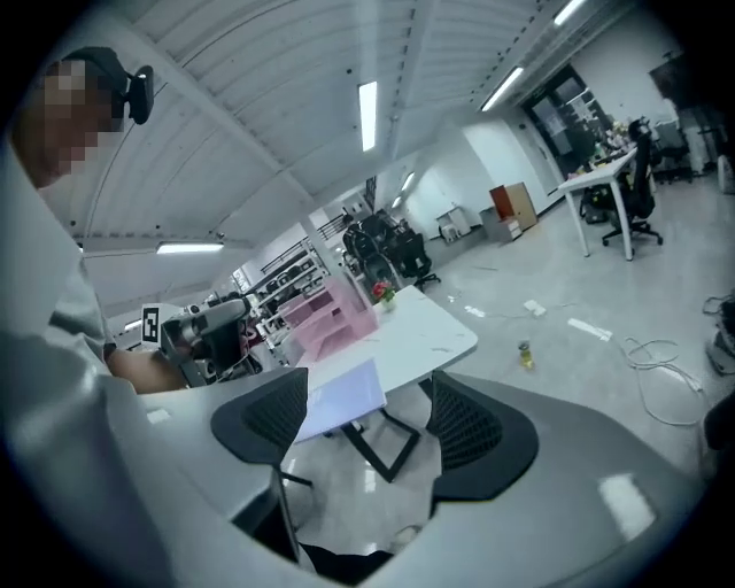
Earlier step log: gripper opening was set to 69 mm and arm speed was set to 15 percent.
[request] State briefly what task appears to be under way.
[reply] The gripper seems to be near a flat pale purple item at the table's edge, though the exact task is unclear.
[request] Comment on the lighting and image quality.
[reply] The room is lit by bright ceiling strip lights, and the fisheye view is strongly distorted with dark corners.
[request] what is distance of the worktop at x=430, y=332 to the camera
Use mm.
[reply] about 458mm
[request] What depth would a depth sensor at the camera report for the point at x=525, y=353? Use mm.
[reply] about 769mm
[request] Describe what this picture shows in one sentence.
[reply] A tilted wide-angle view of a large workshop-like room, with a white table holding a pink organizer and red flowers, a person at the left, and black gripper fingers in front.
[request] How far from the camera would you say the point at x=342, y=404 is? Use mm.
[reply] about 354mm
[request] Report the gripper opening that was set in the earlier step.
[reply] 69 mm
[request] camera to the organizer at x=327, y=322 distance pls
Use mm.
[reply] about 676mm
